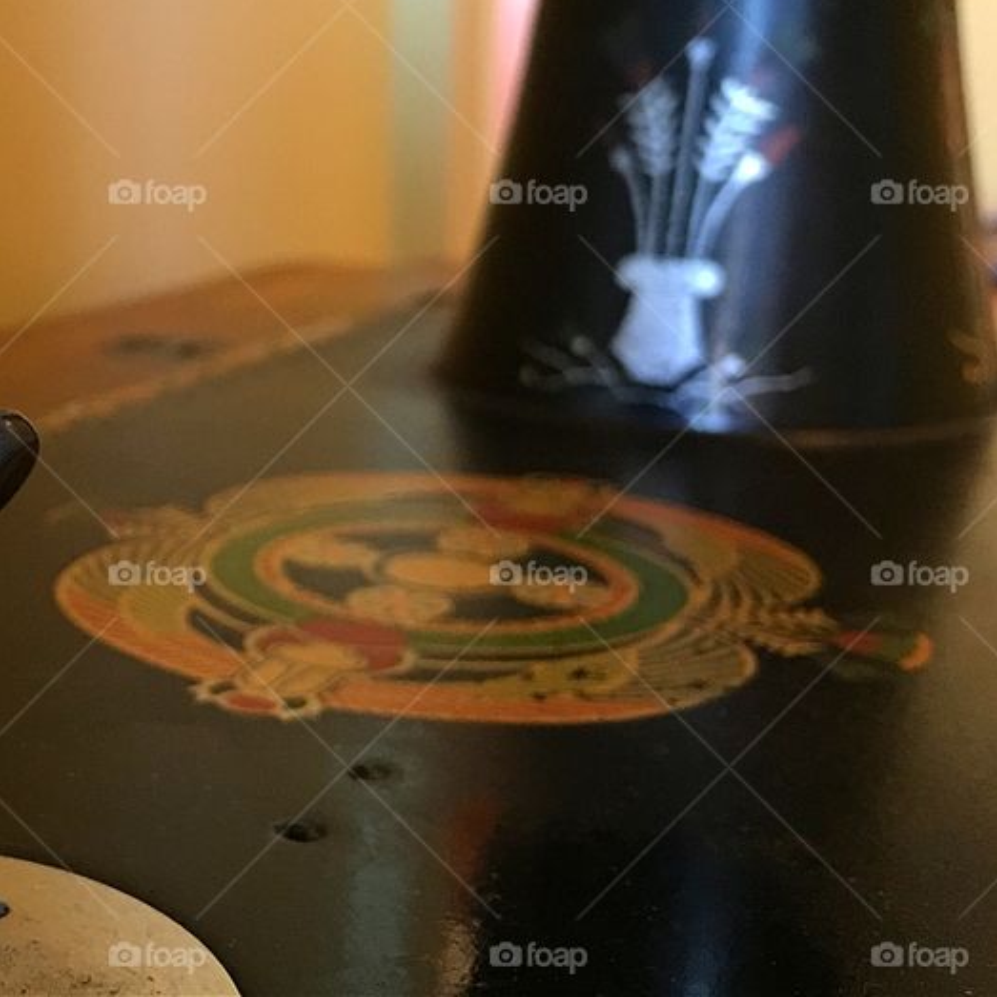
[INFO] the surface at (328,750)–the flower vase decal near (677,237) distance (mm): 152
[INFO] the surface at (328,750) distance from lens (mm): 262
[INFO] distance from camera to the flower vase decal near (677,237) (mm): 394
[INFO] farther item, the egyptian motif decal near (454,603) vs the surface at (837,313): surface at (837,313)
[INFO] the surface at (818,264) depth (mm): 389
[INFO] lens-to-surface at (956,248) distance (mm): 395
